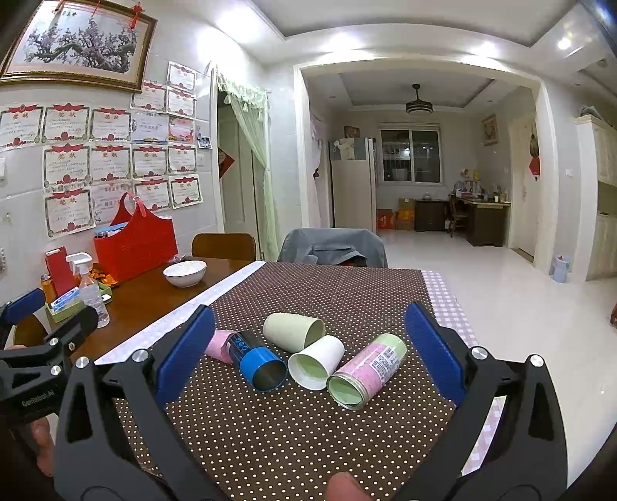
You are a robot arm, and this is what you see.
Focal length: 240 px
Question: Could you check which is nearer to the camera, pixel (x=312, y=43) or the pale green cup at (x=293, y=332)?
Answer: the pale green cup at (x=293, y=332)

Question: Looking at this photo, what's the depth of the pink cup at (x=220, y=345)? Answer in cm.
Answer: 37.4 centimeters

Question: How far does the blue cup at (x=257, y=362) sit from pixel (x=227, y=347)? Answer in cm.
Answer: 8.9 centimeters

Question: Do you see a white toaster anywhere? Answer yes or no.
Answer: no

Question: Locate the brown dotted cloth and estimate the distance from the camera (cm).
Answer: (x=309, y=443), 22.4 centimeters

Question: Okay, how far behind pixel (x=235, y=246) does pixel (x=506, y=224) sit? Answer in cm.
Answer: 167.9 centimeters

